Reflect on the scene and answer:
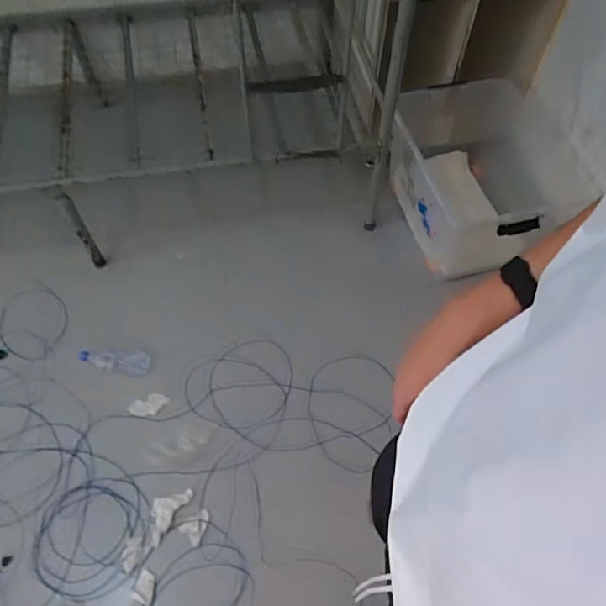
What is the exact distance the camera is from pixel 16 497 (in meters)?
1.505

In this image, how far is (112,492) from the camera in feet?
4.927

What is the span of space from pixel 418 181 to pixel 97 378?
127.8 centimetres

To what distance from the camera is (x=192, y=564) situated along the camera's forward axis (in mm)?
1384

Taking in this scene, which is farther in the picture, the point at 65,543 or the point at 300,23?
the point at 300,23

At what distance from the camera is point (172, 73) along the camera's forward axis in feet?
7.593

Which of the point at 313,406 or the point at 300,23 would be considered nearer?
the point at 313,406

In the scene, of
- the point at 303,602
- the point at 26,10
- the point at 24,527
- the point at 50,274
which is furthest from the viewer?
the point at 26,10

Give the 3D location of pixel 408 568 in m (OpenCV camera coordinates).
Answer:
(0.089, 0.224, 0.426)

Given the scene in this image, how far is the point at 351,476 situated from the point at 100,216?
1.225m

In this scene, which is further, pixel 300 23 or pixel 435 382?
pixel 300 23

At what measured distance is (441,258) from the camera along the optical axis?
1768 millimetres

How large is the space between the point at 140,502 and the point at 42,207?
3.260ft

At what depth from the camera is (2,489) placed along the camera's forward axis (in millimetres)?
1523

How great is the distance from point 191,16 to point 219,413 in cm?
188.7

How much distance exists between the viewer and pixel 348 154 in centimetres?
176.0

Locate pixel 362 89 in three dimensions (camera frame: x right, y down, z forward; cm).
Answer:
(20.6, -72.9, 180.4)

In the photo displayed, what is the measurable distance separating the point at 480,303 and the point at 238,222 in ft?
5.279

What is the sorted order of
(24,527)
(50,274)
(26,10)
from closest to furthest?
1. (24,527)
2. (50,274)
3. (26,10)

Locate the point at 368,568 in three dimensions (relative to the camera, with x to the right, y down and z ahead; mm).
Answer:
(168, 680, 1297)

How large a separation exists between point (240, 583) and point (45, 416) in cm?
80.5

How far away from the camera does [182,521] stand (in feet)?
4.756

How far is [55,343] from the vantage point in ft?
5.923
